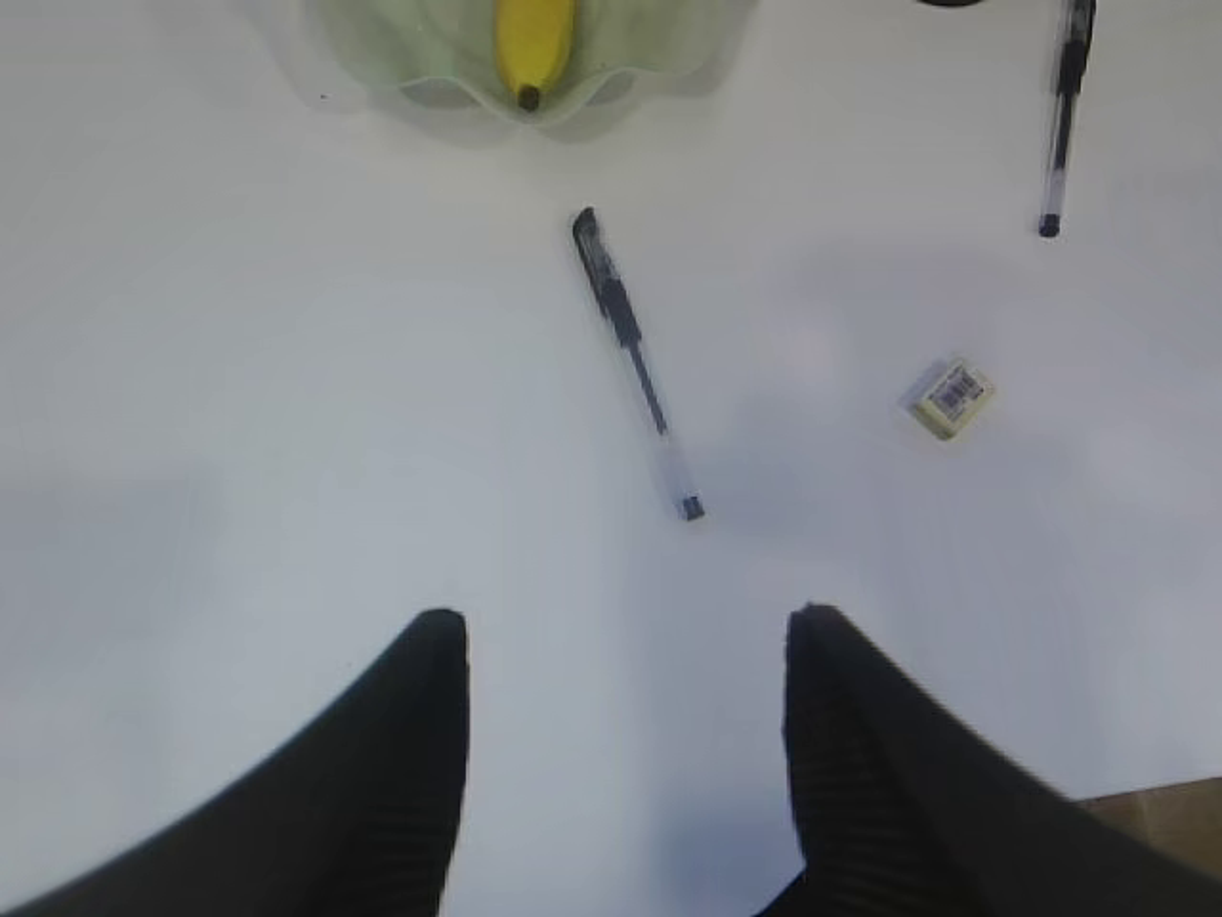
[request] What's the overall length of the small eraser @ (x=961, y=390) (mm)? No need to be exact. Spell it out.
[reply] thirty-five millimetres
